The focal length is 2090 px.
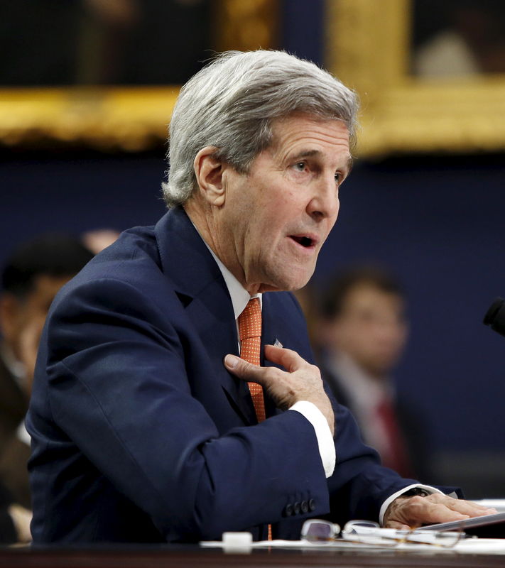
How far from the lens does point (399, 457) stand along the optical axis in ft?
31.2

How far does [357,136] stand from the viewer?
470 cm

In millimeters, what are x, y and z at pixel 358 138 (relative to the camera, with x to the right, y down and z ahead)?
(240, -329, 4734)

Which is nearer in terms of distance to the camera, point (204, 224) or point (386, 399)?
point (204, 224)

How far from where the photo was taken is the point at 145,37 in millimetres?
10594

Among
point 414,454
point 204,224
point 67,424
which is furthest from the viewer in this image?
point 414,454

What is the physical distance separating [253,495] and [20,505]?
3453mm

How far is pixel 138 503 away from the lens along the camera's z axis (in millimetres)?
3484

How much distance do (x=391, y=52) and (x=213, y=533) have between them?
727 cm

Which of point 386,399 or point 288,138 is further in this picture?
point 386,399

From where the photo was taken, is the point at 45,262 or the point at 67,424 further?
the point at 45,262

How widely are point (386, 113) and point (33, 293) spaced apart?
3.41 m

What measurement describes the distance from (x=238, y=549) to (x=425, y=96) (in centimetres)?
760

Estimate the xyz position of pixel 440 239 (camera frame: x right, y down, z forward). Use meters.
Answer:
(0.94, -0.22, 10.52)

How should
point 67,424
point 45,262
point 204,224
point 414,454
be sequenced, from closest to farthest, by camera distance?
point 67,424
point 204,224
point 45,262
point 414,454

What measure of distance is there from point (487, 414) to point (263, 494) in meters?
7.02

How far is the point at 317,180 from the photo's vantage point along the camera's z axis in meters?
4.33

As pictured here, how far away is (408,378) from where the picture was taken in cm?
1055

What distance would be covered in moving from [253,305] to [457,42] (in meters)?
6.12

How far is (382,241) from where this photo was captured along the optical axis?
1057cm

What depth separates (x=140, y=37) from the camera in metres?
10.6

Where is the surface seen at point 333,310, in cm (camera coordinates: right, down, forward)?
(38, 12, 970)

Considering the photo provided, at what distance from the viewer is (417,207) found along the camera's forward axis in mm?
10508
